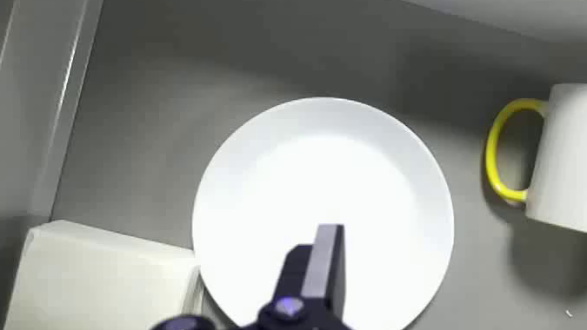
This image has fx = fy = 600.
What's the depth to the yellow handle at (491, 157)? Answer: 42.7 cm
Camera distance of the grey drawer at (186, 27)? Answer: 45.5 cm
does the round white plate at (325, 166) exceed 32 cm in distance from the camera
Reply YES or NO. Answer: YES
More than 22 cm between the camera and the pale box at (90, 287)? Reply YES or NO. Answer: YES
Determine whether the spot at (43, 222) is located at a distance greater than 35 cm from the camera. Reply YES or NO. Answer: YES
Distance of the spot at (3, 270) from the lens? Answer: 45.1 cm
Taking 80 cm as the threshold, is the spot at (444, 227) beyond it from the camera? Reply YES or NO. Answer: NO
